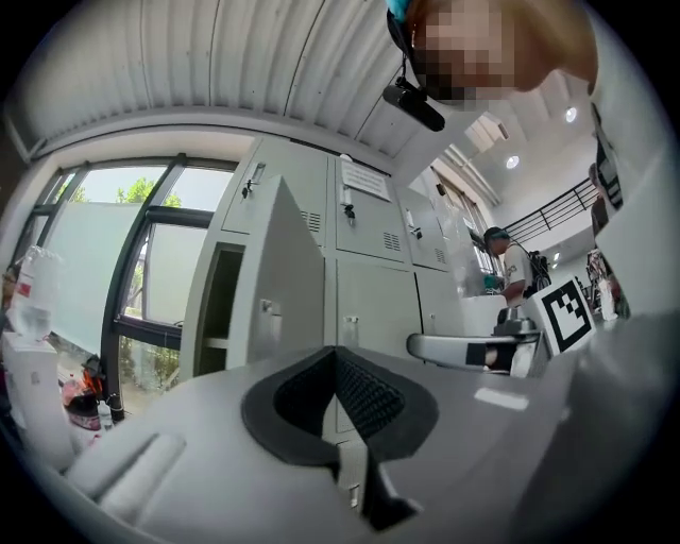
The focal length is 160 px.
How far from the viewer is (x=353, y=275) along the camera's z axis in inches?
16.29

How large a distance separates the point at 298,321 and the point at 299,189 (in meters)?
0.394

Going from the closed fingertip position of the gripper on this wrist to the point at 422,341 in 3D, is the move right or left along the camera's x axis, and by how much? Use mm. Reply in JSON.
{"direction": "right", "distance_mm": 73}

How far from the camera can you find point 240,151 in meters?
1.076

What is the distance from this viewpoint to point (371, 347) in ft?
1.198

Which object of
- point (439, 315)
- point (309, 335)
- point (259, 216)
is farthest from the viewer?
point (439, 315)

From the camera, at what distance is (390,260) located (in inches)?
19.18

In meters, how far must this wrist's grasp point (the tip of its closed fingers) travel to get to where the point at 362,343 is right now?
0.283

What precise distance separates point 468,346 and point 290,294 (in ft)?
0.614

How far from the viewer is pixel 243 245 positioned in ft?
1.071

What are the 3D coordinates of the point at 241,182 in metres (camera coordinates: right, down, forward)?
(-0.267, -0.244, 0.370)

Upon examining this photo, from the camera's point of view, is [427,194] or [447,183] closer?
[427,194]

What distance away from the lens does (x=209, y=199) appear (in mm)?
1026

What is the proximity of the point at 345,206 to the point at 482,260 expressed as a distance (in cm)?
404.6

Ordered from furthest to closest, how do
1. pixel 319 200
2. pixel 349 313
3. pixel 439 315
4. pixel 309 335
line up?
pixel 439 315, pixel 319 200, pixel 349 313, pixel 309 335

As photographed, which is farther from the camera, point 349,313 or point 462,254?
point 462,254

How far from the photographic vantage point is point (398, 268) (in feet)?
1.616

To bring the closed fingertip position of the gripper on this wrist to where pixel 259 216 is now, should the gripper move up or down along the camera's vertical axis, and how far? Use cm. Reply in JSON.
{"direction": "up", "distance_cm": 10.7}

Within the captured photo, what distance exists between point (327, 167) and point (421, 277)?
520 mm

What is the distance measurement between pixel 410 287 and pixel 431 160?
160.0 centimetres

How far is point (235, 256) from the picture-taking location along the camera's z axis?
12.81 inches

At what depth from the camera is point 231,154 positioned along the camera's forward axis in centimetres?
108.2

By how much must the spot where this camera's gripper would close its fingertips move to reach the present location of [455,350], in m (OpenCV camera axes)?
(0.094, 0.016, 0.004)

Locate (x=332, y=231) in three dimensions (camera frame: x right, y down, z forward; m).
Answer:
(-0.019, -0.109, 0.434)

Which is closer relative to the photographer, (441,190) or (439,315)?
(439,315)

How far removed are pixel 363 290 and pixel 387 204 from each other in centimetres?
37.7

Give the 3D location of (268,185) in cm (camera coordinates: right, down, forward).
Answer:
(-8.1, -9.8, 16.2)
